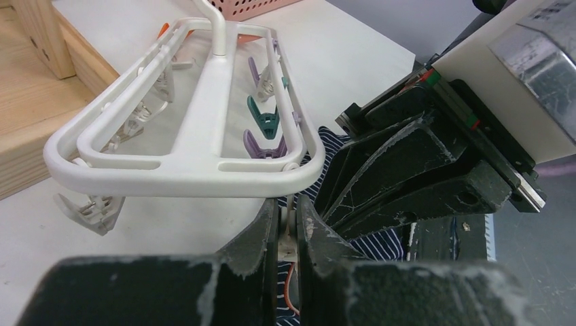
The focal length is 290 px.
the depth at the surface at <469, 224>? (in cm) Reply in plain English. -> I'd estimate 40.2 centimeters.
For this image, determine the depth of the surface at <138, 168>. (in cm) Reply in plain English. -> Approximately 13.0 centimeters.
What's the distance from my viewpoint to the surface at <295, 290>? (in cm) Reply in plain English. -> The surface at <295, 290> sits about 4.6 centimeters away.
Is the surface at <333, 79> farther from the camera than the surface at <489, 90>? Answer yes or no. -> yes
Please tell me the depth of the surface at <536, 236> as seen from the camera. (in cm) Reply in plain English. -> Somewhere near 43.9 centimeters.
